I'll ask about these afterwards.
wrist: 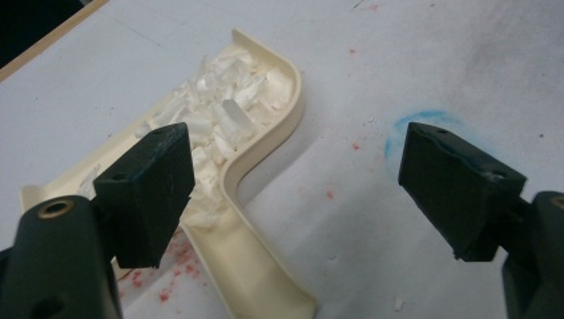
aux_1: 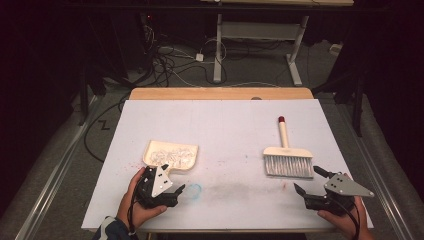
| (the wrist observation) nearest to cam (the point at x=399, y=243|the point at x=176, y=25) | point at x=399, y=243 |
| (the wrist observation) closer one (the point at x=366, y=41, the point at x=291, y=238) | point at x=291, y=238 |
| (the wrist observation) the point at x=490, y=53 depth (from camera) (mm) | 154 |
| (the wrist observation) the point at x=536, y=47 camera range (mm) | 149 |
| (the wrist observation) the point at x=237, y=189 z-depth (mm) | 156 |
